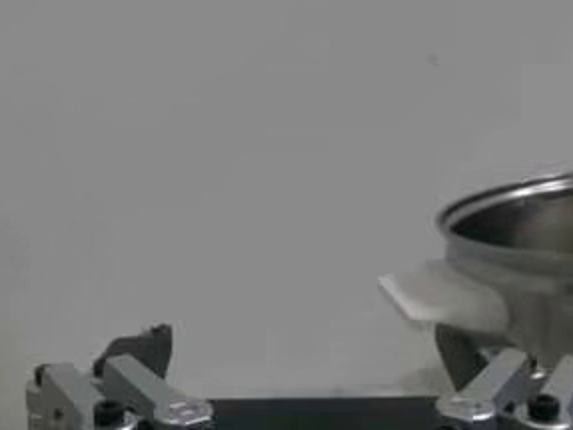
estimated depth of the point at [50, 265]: 66.8 centimetres
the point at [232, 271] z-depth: 67.3 centimetres
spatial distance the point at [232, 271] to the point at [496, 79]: 32.5 centimetres
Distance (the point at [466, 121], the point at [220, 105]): 24.4 centimetres
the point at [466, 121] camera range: 65.1 centimetres
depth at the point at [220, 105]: 64.4 centimetres
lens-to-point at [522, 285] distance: 29.0 centimetres
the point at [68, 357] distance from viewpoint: 68.5 centimetres
